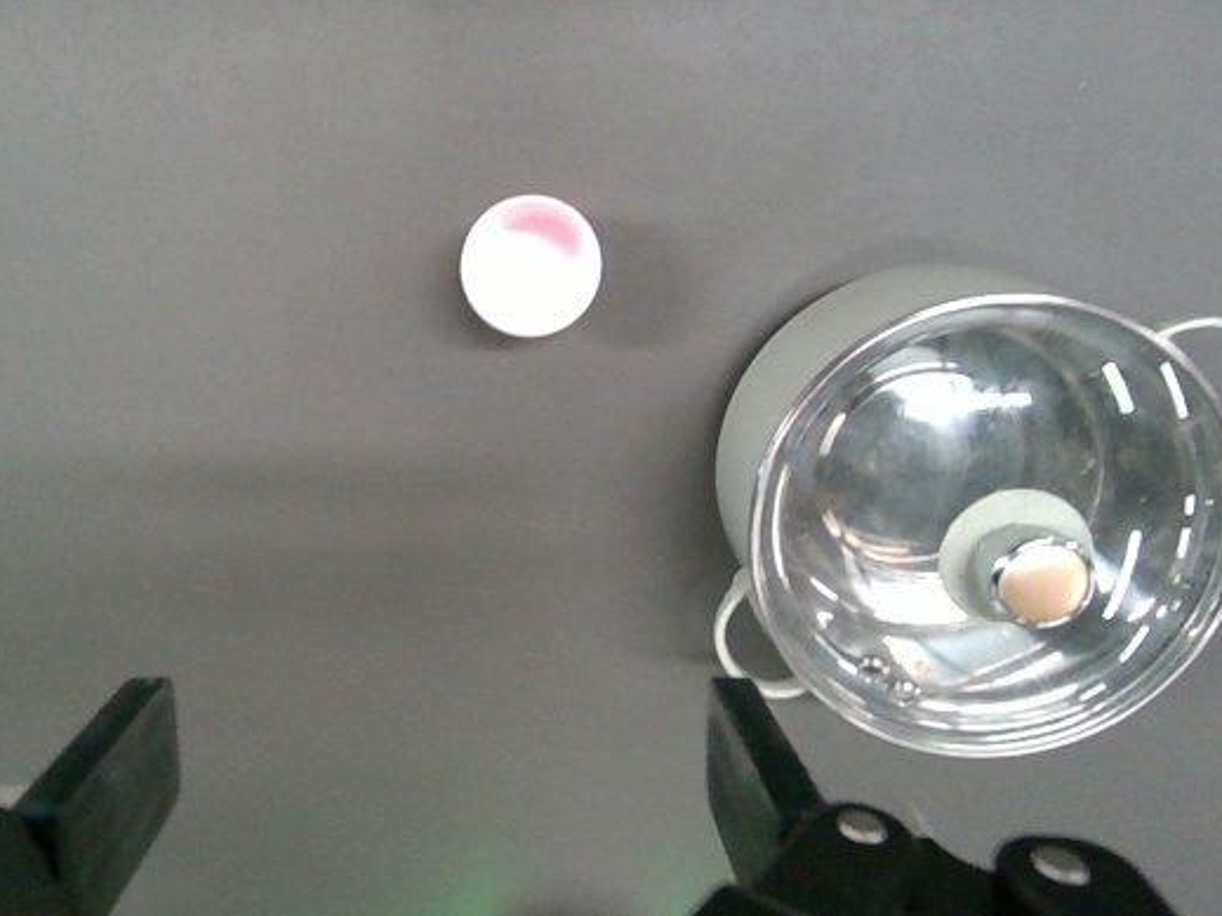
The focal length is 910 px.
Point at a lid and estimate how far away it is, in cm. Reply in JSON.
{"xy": [987, 533], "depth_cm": 41.6}
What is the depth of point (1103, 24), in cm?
51.8
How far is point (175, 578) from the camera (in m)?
0.661
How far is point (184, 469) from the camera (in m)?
0.641
